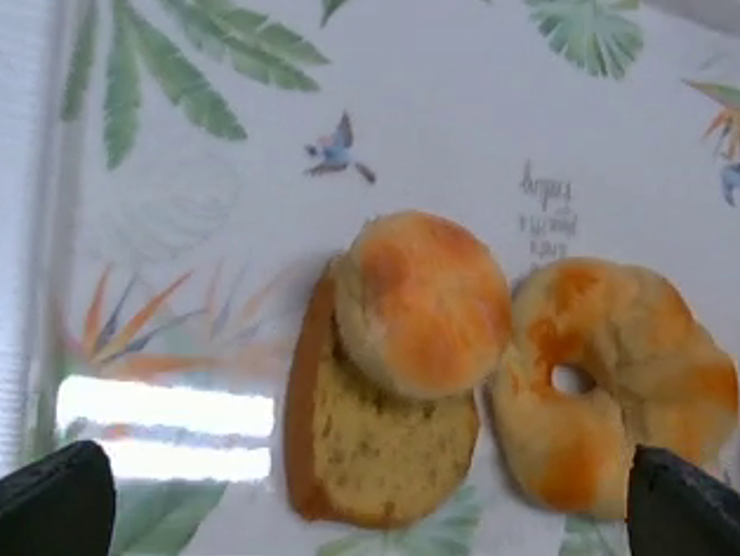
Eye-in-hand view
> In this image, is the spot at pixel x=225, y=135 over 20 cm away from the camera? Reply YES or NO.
YES
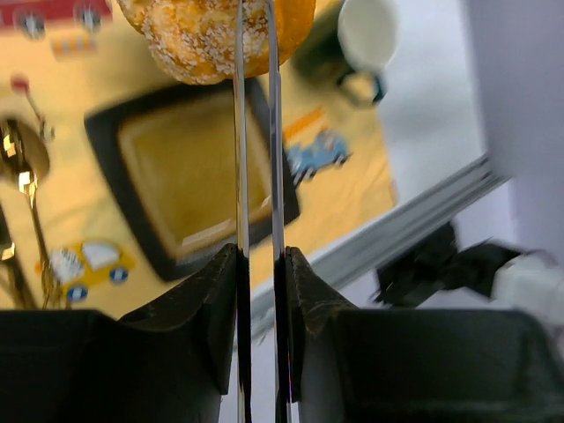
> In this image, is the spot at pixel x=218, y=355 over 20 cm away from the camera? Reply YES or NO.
NO
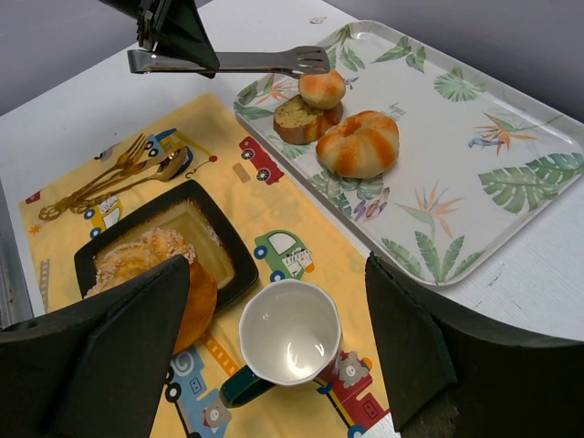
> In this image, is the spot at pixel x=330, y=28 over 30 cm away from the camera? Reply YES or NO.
YES
